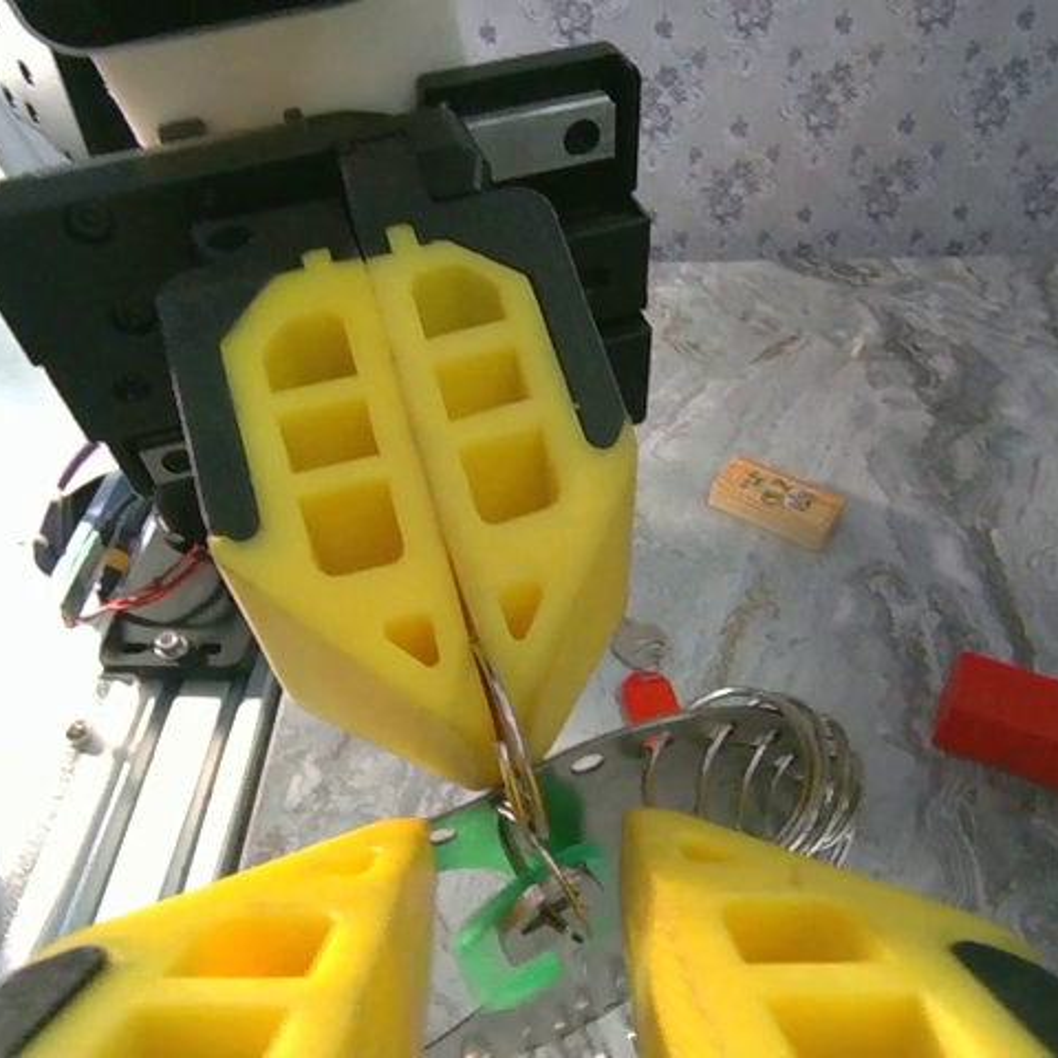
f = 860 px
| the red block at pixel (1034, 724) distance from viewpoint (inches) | 12 |
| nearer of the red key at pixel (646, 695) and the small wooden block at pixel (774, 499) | red key |
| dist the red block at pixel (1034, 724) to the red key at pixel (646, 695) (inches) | 6 |
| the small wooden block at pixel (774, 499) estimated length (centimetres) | 6 |
